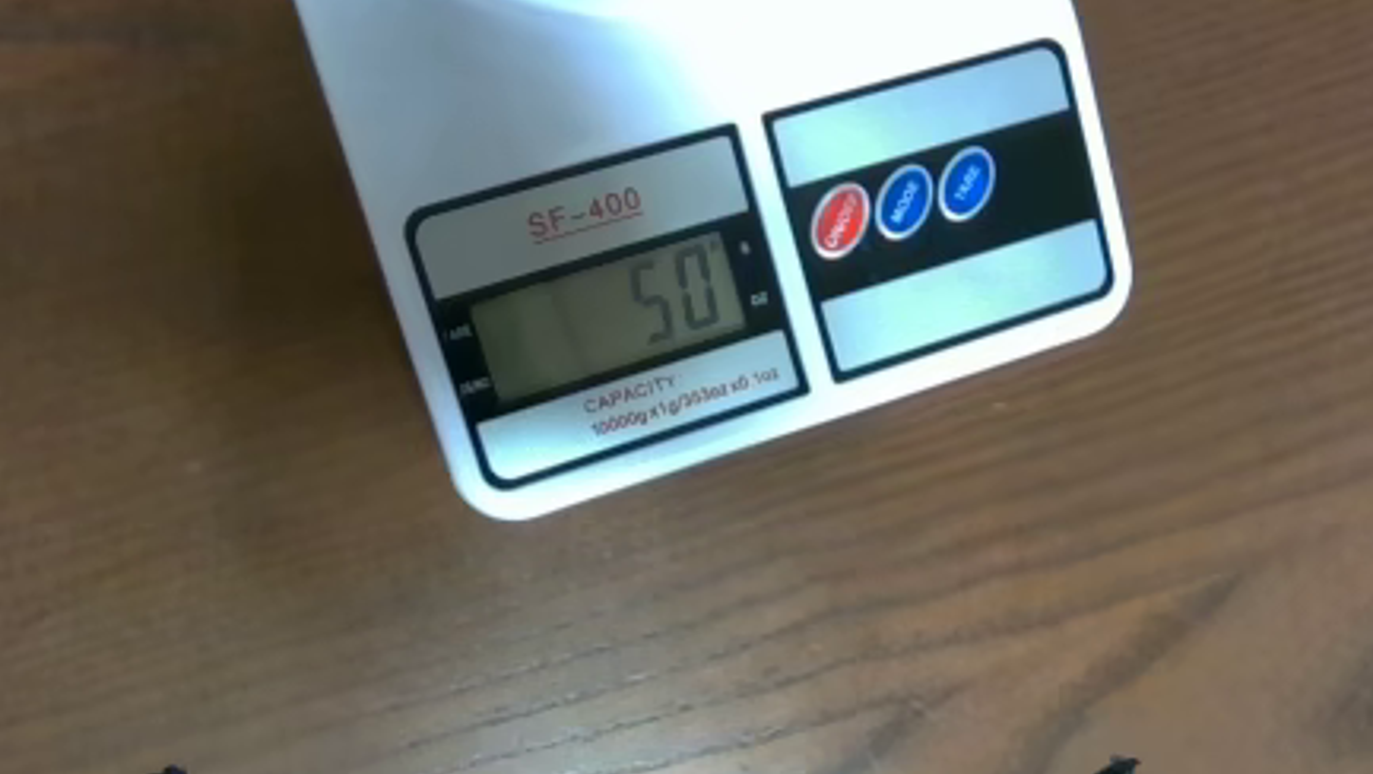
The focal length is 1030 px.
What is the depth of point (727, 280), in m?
0.205
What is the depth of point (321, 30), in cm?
18.6
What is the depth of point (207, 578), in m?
0.204
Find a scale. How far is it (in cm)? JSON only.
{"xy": [727, 141], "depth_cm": 20.2}
